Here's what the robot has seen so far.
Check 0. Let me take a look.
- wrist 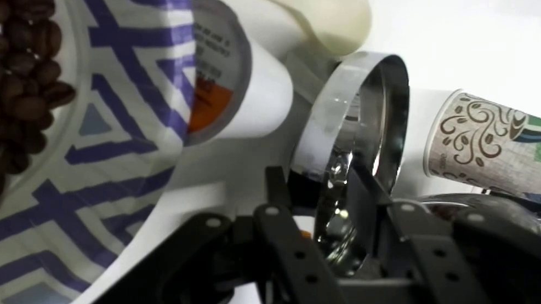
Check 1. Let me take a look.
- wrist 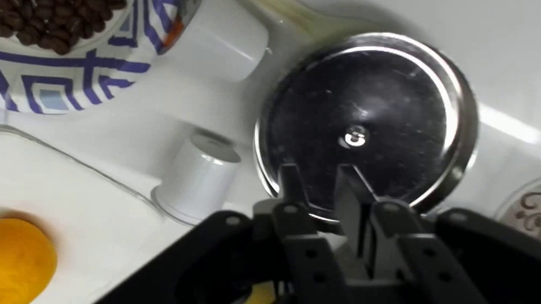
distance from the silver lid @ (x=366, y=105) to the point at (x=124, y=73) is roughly 13.7 cm
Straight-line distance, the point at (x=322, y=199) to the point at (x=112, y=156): 14.2 cm.
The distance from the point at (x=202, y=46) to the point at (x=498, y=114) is 21.4 cm.
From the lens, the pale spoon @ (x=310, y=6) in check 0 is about 19.3 cm away.
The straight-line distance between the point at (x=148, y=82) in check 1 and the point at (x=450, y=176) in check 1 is 19.4 cm.
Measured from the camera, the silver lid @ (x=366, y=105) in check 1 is 23.8 cm away.
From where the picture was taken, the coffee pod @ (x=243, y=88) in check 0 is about 12.3 cm away.
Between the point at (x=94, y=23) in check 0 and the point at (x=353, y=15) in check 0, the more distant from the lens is the point at (x=353, y=15) in check 0.
